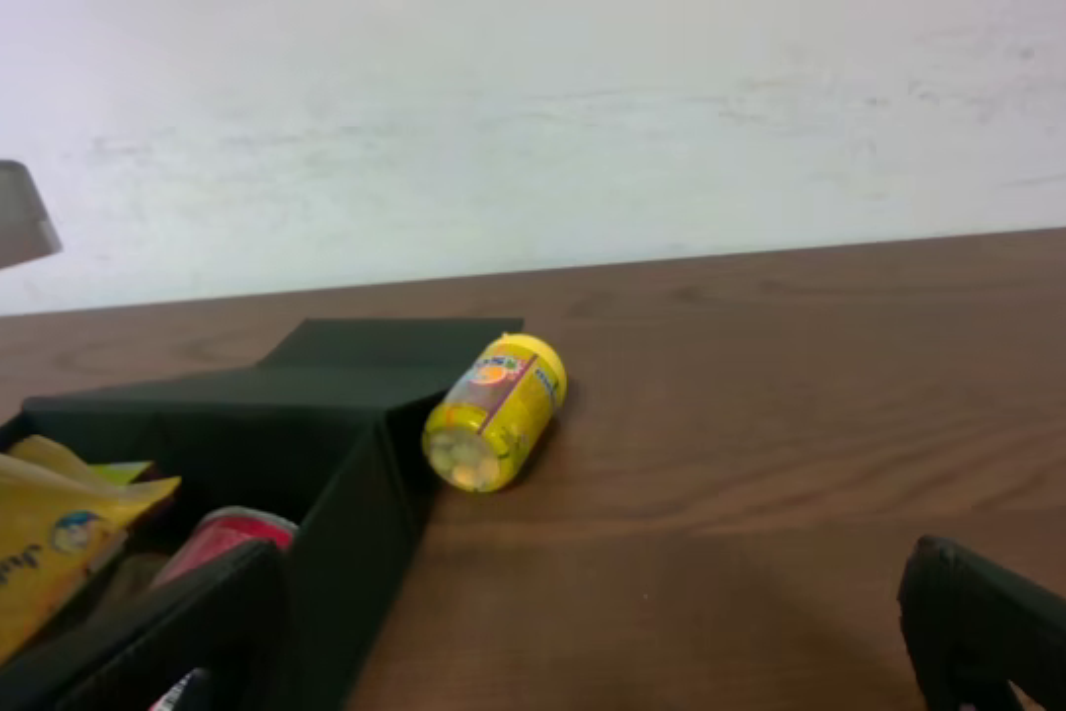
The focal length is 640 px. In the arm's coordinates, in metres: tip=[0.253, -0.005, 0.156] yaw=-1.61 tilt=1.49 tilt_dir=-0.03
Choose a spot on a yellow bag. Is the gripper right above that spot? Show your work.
Yellow bag: at (30, 544)
Going straight down, the gripper lands: below the image
Error right in the image ≈ -0.204 m
Error up in the image ≈ 0.093 m
Image right, in the arm's axes = (cos(yaw), sin(yaw)) = (cos(-1.61), sin(-1.61)) = (-0.039, -0.999)
Image up, in the arm's axes = (-sin(yaw), cos(yaw)) = (0.999, -0.039)
Move = error right × image right + error up × image up = -0.204 × (-0.039, -0.999) + 0.093 × (0.999, -0.039) = (0.101, 0.200) m
Goal = tip + move = (0.253, -0.005) + (0.101, 0.200) = (0.354, 0.195) m
Distance to move = √(0.101² + 0.200²) = 0.224 m
Lined up (within 0.02 m)? 0.224 ≥ 0.02, so no
